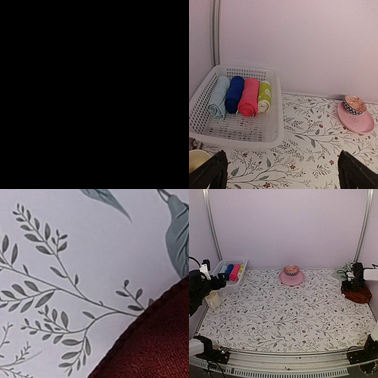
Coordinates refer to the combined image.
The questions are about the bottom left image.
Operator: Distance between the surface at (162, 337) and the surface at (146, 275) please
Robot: 28 millimeters
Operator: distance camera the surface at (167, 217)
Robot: 131 millimeters
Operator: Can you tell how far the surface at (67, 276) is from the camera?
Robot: 143 millimeters
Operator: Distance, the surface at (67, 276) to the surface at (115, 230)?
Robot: 31 millimeters
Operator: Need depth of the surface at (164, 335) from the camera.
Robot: 128 millimeters
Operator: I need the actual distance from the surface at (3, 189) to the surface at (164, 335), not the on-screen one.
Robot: 108 millimeters
